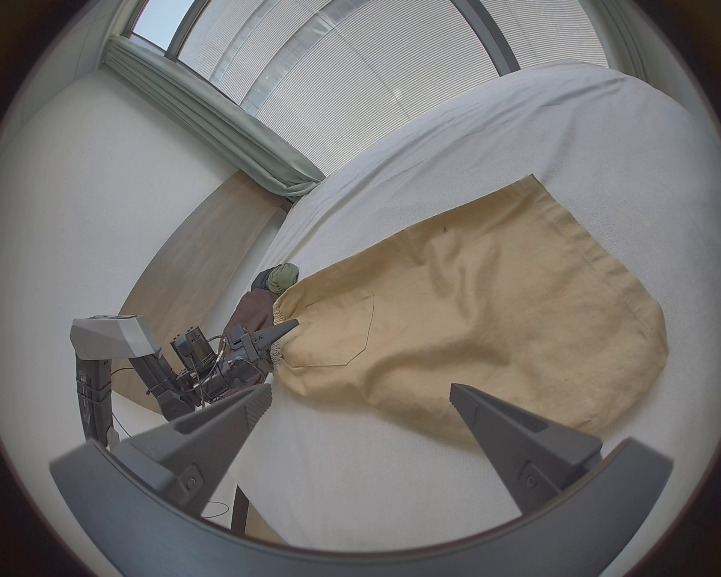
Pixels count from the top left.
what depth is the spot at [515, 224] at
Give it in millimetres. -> 183 millimetres
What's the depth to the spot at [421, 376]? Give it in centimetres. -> 16.3 centimetres
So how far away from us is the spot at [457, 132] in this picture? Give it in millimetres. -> 395 millimetres
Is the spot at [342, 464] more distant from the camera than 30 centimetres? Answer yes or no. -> No
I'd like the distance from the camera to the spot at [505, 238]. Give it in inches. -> 7.4 inches
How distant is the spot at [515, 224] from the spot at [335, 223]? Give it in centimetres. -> 46.0 centimetres
